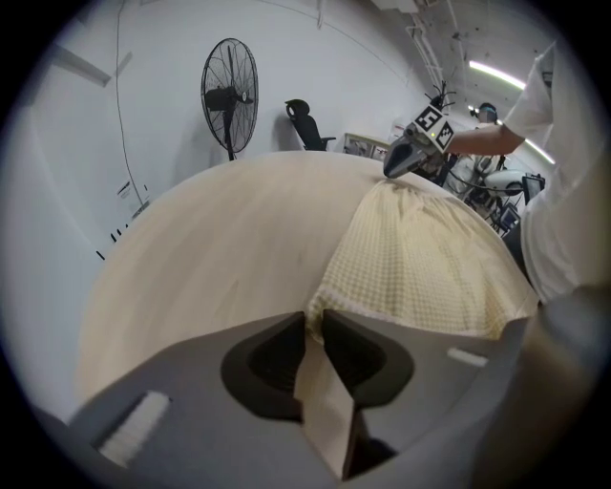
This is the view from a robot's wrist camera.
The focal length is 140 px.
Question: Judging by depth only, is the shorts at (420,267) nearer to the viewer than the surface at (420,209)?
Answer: Yes

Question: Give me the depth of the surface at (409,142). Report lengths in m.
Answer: ~0.264 m

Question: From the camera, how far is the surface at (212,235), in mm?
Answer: ~176 mm

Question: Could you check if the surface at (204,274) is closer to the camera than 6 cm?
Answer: No

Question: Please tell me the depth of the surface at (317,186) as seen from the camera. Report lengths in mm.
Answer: ~297 mm

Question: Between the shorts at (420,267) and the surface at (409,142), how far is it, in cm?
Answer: ~31.0 cm

